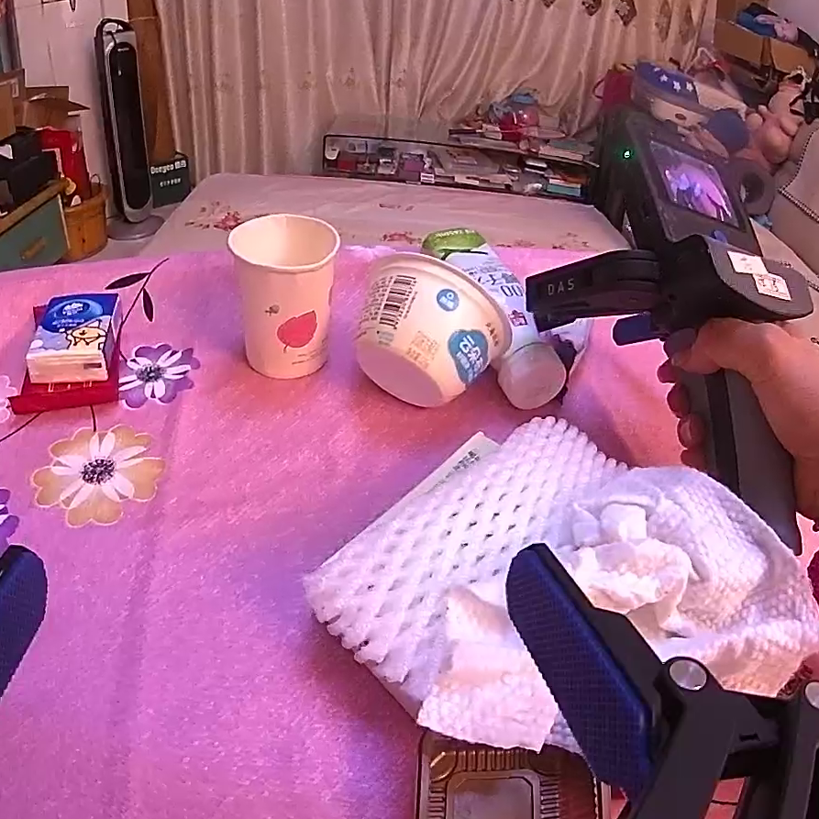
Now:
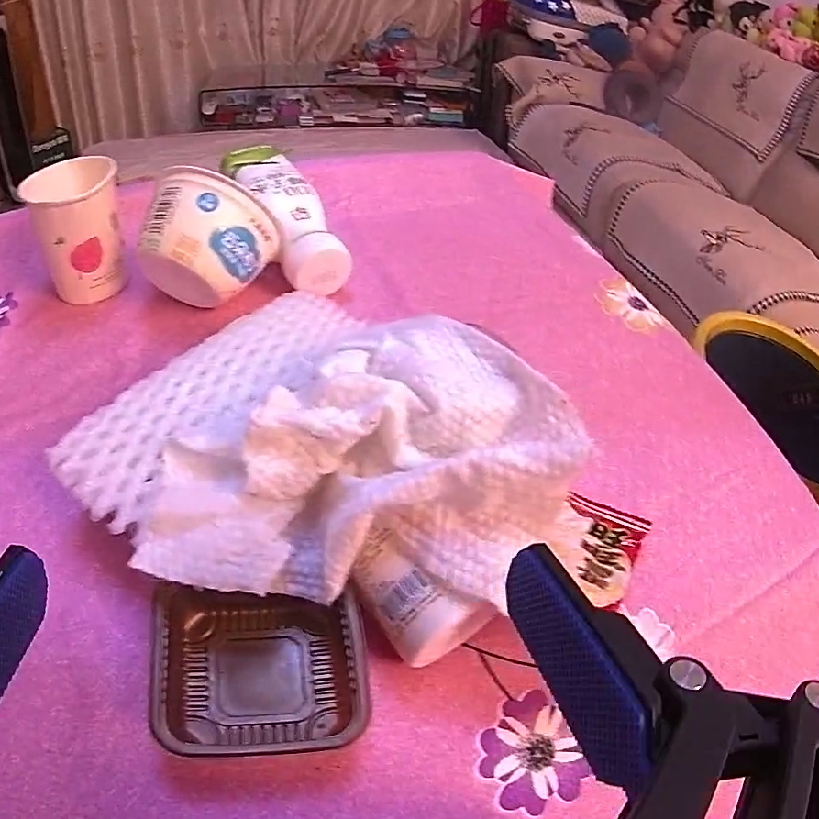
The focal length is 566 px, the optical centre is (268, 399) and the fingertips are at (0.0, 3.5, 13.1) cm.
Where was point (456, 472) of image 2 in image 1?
[734, 647]
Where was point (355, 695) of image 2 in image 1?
out of view
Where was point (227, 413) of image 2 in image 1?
[505, 555]
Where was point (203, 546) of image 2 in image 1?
[490, 703]
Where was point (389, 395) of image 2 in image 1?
[681, 566]
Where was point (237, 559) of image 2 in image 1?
[523, 717]
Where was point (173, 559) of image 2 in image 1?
[460, 716]
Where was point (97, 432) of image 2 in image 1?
[371, 564]
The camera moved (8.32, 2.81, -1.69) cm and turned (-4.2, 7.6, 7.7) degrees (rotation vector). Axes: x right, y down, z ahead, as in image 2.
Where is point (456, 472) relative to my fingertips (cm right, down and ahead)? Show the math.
In image 1: (734, 647)
Lens distortion: too large to triangulate
Estimated depth ≈ 16.4 cm
Right of the camera ≈ 5.7 cm
Down from the camera ≈ 2.2 cm
From the fingertips = (right, down, depth) − fingertips = (5.7, 2.2, 16.4) − (0.0, 3.5, 13.1) = (5.7, -1.3, 3.3) cm
Between the fingers? no
